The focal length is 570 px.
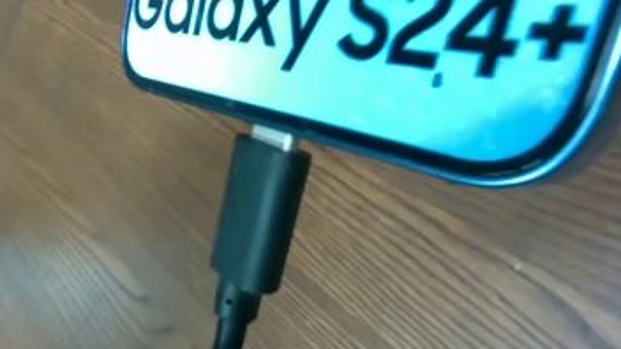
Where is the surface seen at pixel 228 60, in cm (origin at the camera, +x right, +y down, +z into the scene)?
(-1.1, -1.6, 7.8)

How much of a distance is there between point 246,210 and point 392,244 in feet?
0.815

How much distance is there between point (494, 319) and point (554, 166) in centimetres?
24.7

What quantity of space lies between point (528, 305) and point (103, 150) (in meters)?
0.373

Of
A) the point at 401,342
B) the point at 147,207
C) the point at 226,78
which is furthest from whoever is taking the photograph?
the point at 147,207

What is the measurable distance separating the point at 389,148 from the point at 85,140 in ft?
1.684

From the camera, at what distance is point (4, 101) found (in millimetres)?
653

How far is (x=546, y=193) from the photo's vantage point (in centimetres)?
28.7

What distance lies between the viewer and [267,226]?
0.080 meters

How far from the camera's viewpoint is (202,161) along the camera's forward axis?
0.424m

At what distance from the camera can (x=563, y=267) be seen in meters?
0.274

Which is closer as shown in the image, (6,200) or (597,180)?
(597,180)

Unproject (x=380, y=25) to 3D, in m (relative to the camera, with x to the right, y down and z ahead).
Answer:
(0.007, -0.016, 0.064)

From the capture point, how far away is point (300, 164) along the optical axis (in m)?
0.080

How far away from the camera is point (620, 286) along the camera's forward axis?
0.857 feet

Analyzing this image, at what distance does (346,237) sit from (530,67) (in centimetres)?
28.7

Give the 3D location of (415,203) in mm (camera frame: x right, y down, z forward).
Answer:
(55, 16, 322)

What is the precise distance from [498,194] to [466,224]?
0.021 metres

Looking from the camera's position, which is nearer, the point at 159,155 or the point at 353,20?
the point at 353,20

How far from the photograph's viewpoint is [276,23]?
0.073 m

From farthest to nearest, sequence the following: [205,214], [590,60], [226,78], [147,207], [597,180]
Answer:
1. [147,207]
2. [205,214]
3. [597,180]
4. [226,78]
5. [590,60]

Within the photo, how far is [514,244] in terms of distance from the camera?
288mm

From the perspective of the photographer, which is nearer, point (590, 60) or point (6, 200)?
point (590, 60)
